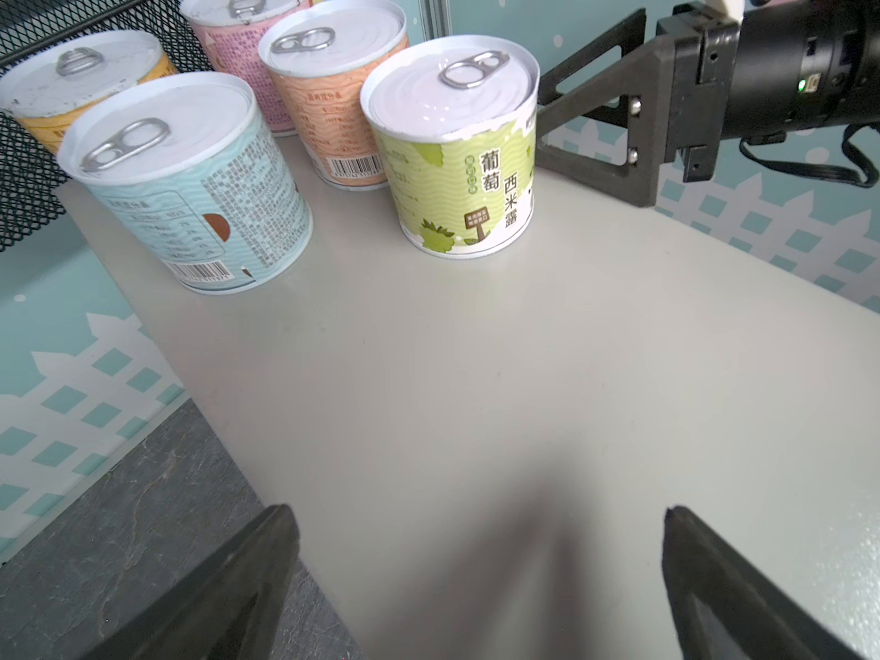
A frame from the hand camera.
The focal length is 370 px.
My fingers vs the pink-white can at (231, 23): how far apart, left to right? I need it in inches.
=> 5.2 left
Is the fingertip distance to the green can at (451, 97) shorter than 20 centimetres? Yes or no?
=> Yes.
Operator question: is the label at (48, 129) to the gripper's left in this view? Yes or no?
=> Yes.
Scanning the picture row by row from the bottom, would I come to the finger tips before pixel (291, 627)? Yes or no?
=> No.
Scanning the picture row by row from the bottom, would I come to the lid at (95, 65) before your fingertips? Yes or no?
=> No.
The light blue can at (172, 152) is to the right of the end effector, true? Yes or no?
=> No.
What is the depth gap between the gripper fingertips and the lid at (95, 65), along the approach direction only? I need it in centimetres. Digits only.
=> 16.4
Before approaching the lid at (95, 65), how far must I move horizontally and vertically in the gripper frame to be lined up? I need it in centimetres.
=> 19.2 left / 11.1 up
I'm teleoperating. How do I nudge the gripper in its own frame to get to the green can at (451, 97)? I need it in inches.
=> 0.3 left / 3.8 up / 4.4 forward
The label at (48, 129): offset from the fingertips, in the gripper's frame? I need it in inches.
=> 7.7 left / 3.3 up / 5.2 forward
